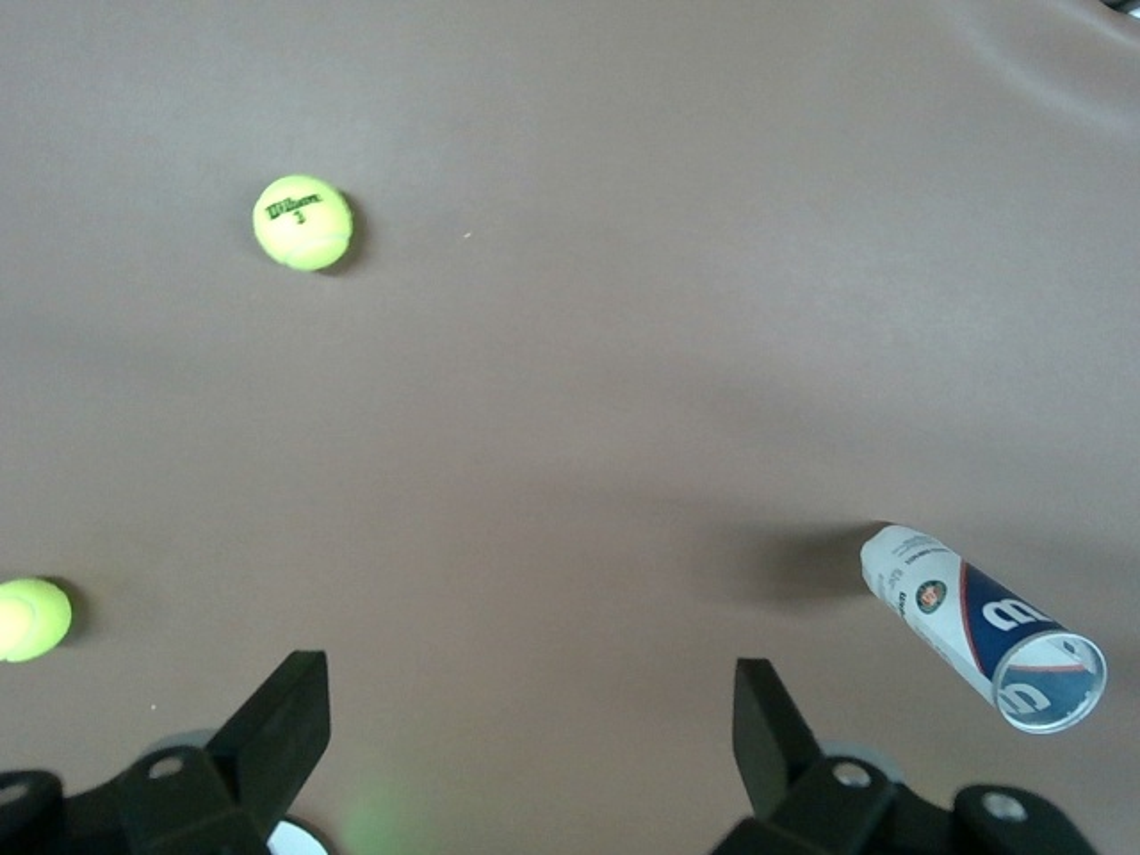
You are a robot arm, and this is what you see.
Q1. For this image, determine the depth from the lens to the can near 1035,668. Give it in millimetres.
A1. 471

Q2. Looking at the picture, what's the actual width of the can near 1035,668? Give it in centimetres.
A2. 6.8

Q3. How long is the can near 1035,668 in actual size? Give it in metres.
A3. 0.213

